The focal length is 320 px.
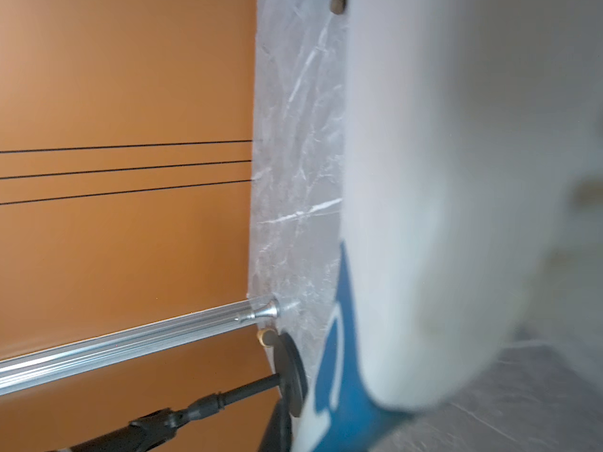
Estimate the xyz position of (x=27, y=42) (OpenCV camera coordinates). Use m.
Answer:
(-0.310, -0.194, 0.379)

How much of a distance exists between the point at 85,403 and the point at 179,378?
0.541 ft

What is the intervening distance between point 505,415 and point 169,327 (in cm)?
69.9

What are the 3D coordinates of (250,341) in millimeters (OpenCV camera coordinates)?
(-118, 255, 748)

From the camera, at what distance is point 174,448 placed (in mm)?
574

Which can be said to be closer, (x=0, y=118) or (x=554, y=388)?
(x=554, y=388)

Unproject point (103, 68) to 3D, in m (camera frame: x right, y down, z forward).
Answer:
(-0.249, -0.186, 0.418)

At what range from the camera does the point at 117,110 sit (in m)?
0.451

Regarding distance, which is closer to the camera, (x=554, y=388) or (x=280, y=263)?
(x=554, y=388)

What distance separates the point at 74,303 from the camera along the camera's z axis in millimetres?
602

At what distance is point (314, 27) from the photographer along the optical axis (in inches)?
11.28

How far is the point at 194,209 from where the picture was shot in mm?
584

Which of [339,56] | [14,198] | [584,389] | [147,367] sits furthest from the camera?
[147,367]

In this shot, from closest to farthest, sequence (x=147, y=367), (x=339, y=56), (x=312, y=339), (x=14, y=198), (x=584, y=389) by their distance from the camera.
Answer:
(x=584, y=389), (x=339, y=56), (x=312, y=339), (x=14, y=198), (x=147, y=367)

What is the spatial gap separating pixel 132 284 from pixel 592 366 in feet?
2.213

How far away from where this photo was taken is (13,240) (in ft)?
1.625

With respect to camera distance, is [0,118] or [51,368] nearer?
[0,118]

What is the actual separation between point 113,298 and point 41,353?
0.577 feet

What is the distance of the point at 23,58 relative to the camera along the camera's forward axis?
385mm

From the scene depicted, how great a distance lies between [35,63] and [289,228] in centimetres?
34.8

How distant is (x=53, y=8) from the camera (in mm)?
371

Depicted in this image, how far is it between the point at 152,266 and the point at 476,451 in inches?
23.27

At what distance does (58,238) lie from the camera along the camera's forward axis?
1.706ft
